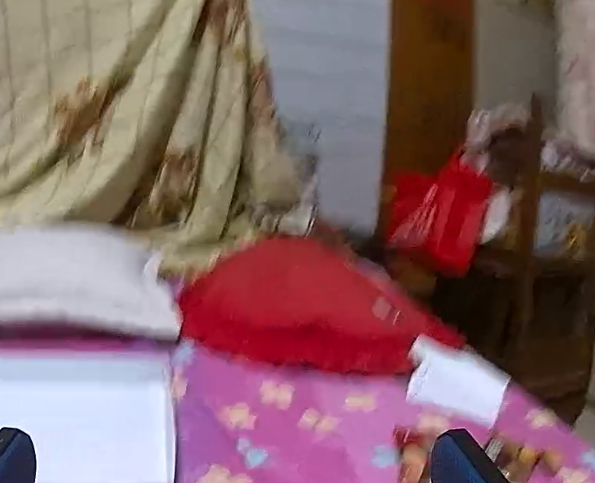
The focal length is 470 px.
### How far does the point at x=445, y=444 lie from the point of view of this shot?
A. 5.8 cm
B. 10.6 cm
B.

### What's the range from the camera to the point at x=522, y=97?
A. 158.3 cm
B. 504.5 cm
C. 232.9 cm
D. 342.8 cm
A.

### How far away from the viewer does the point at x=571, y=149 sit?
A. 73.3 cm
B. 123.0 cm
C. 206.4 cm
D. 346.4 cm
B.

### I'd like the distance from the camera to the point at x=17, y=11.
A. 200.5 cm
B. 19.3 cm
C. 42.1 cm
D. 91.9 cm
D.

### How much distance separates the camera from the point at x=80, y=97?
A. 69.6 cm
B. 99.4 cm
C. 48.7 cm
B.

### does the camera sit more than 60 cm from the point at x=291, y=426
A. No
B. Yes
A.

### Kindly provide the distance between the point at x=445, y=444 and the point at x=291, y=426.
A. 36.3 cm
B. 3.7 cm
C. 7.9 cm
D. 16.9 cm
A.

